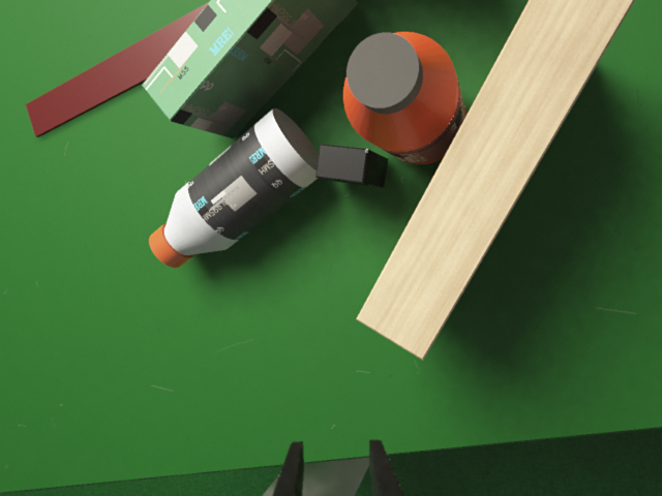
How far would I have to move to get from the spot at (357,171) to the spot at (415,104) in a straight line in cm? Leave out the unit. 6.5
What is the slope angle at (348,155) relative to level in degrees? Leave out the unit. 0
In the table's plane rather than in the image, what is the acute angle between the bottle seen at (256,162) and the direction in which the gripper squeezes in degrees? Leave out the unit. 34
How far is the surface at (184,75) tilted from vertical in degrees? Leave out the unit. 90
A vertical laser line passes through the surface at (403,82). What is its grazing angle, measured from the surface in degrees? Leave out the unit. 90
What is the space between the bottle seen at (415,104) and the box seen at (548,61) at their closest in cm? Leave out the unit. 0.9
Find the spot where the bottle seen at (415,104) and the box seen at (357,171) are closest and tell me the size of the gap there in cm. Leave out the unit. 0.4
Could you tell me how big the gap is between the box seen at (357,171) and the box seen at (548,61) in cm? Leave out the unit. 3.8
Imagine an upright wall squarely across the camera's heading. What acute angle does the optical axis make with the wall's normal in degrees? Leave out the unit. 71
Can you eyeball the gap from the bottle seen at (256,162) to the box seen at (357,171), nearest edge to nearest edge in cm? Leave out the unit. 0.7
